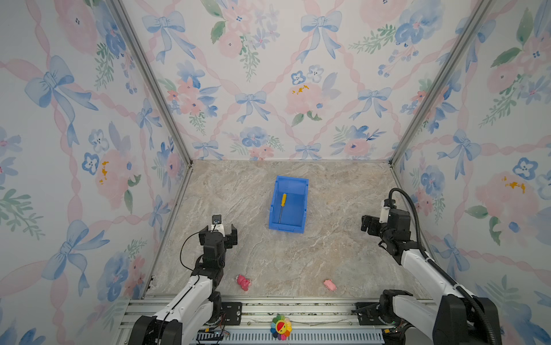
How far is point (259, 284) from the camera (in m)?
0.822
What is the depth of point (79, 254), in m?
0.576
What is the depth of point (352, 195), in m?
1.079
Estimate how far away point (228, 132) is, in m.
1.118
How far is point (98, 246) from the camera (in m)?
0.630
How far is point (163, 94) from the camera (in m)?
0.948
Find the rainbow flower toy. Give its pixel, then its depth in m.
(280, 322), 0.730 m
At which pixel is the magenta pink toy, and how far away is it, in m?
(245, 283), 0.791 m
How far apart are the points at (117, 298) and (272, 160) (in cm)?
89.2
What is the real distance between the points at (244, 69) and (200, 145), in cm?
49.0
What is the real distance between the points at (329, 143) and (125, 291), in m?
1.098
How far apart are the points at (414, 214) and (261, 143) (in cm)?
80.2
